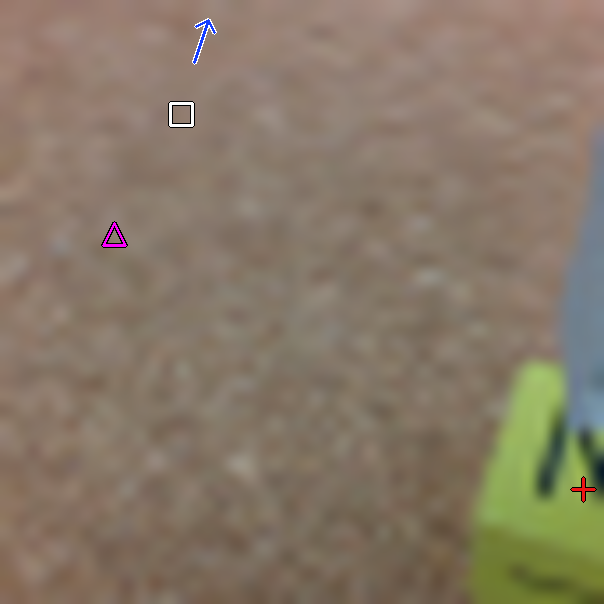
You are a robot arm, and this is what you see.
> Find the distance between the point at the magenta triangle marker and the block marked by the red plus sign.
The straight-line distance between the point at the magenta triangle marker and the block marked by the red plus sign is 12.6 centimeters.
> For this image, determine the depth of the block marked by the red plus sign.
From where the picture was taken, the block marked by the red plus sign is about 23.9 centimeters away.
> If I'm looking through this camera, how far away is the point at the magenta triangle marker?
Relative to the camera, the point at the magenta triangle marker sits at a depth of 31.5 centimeters.
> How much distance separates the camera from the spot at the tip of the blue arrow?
From where the picture was taken, the spot at the tip of the blue arrow is about 35.0 centimeters away.
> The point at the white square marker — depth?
From the lens, the point at the white square marker is about 33.4 centimeters away.
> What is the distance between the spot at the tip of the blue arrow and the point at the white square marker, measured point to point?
From the spot at the tip of the blue arrow to the point at the white square marker it is 3.1 centimeters.
